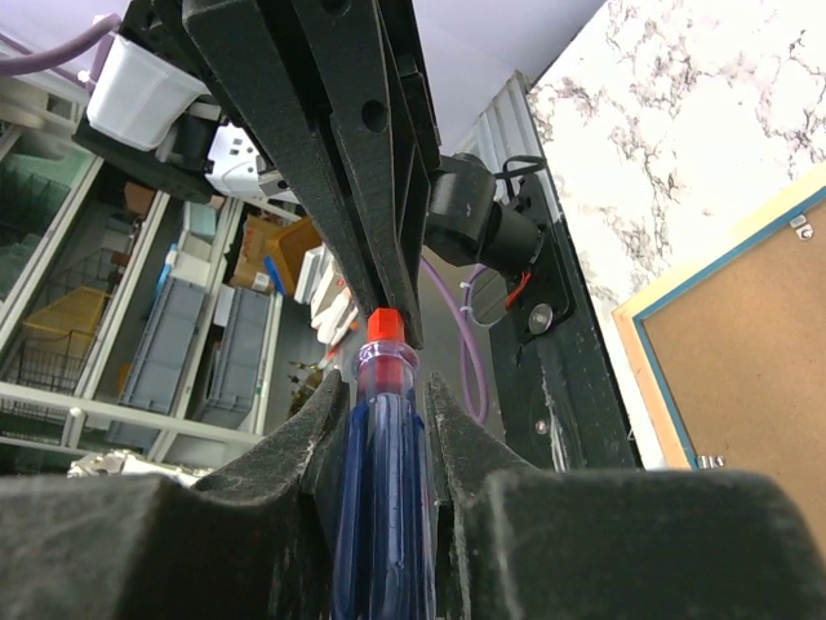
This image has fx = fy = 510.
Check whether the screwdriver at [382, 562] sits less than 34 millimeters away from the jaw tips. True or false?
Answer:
false
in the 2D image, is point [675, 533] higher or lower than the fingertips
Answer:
lower
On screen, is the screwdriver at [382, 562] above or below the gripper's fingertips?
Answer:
below
